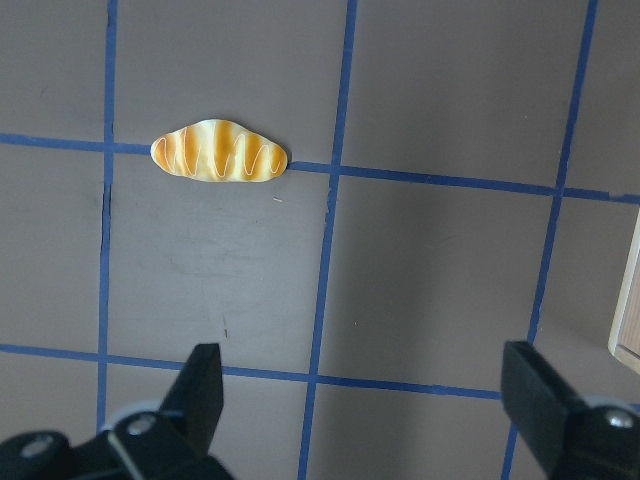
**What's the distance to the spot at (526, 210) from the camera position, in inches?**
20.1 in

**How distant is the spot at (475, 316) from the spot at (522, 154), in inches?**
7.3 in

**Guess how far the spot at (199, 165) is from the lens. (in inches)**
18.7 in

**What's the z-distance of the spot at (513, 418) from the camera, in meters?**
0.137 m

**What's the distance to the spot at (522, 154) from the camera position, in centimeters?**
50.0 cm

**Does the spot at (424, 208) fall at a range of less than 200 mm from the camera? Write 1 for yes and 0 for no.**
0

